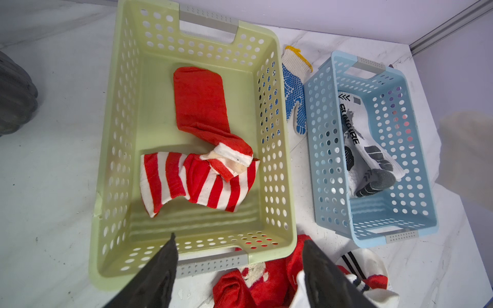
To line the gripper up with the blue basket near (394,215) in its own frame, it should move 32.1 centimeters right and 18.9 centimeters down.
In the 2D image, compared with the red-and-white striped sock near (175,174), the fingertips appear lower.
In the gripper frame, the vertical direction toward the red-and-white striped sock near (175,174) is down.
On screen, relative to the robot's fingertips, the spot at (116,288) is lower.
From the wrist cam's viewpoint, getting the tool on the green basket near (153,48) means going up.
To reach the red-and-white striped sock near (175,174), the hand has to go left.
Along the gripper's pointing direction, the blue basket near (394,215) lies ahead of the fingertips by 20.6 centimeters.
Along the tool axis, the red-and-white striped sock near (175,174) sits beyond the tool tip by 11.6 centimeters.
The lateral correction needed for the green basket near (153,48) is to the left.
